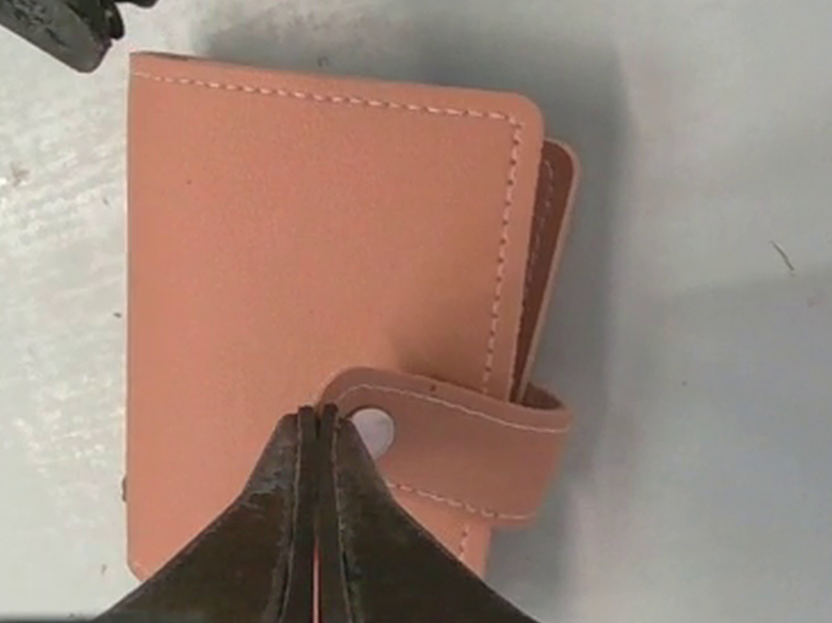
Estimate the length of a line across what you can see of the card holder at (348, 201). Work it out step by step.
Real size ≈ 7.4 cm
Edges: (129, 314), (545, 317)
Apparent size = √((545 - 129)² + (317 - 314)²) = 416 px
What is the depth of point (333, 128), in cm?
15.0
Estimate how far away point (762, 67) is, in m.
0.14
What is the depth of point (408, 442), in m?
0.15
